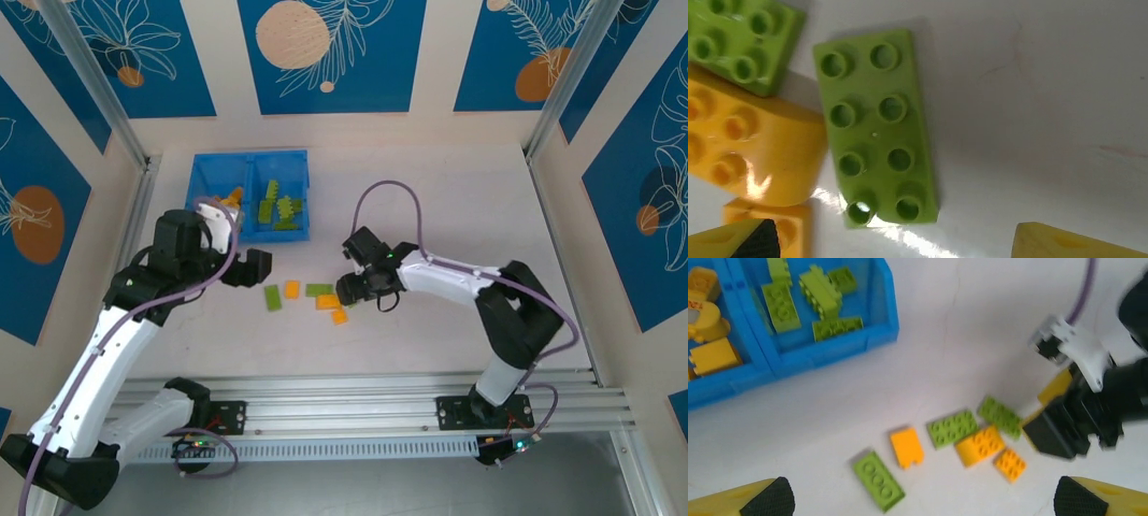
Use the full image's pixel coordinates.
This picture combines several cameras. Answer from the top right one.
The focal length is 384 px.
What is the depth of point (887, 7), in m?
0.127
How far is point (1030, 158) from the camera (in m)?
0.124
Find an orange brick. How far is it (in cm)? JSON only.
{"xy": [735, 145], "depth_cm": 12.6}
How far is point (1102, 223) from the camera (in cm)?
12.2
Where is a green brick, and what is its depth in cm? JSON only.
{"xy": [876, 127], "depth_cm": 12.4}
